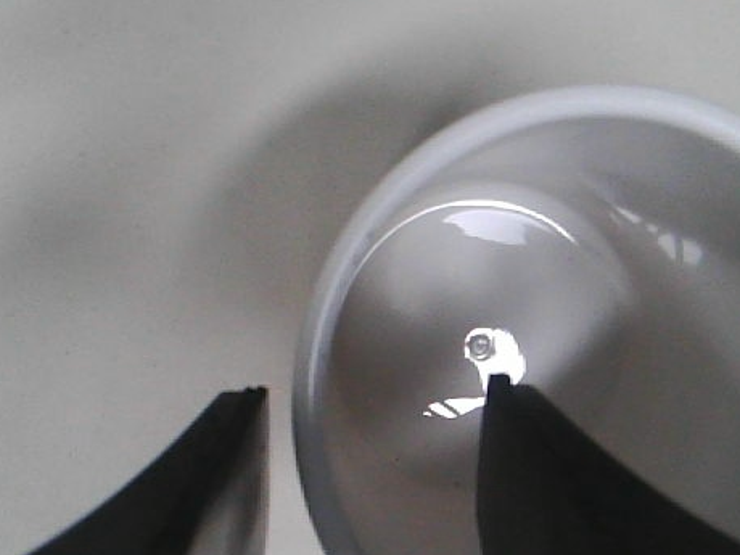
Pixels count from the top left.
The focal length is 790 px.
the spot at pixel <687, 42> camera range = 8 in.
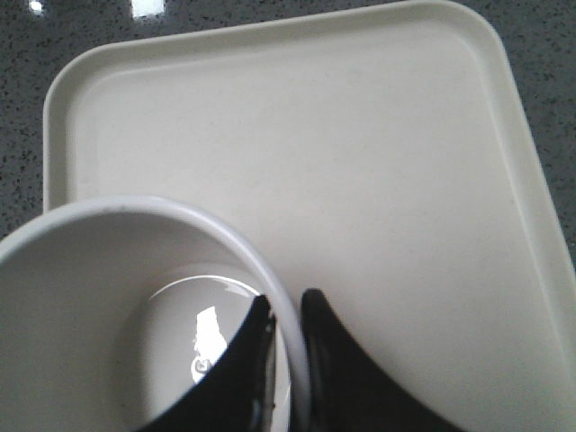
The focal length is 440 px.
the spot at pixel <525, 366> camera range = 7 in.
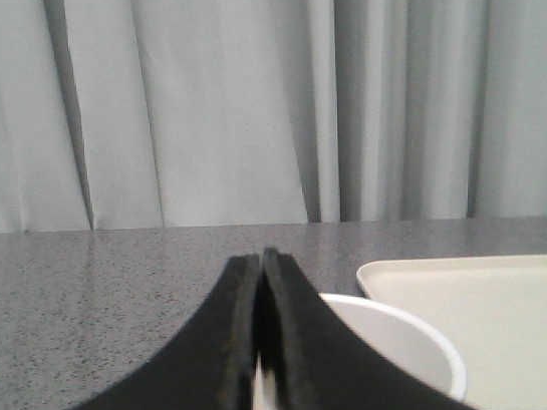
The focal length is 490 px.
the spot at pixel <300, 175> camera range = 26 in.
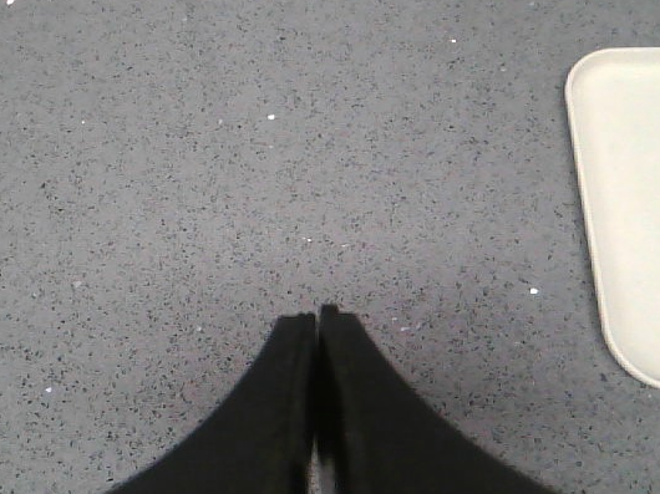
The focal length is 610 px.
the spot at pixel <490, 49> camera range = 17 in.
